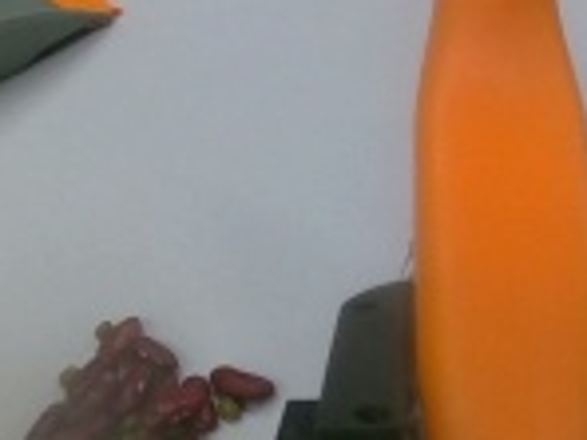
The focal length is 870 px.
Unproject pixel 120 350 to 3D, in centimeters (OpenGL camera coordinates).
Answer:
(-4.3, -3.3, -22.4)

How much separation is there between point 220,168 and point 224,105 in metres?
0.030

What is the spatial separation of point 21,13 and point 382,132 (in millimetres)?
150

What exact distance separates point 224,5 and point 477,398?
0.861 feet

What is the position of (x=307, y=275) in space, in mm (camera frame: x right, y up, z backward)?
(4, -15, -230)

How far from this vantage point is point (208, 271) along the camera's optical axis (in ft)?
0.781

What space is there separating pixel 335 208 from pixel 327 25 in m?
0.087

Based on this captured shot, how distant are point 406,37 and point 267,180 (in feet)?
0.244

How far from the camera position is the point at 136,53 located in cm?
31.6

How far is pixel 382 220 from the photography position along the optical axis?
237 millimetres

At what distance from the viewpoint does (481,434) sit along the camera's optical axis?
82mm

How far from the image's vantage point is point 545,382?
0.084 metres

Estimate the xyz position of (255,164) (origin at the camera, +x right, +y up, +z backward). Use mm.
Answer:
(-10, 16, -263)

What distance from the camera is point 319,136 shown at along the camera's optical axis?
0.872 ft

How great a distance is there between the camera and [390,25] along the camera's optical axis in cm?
29.7

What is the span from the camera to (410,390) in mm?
83

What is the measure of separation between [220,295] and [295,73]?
92mm

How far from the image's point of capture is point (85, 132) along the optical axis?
29.1cm
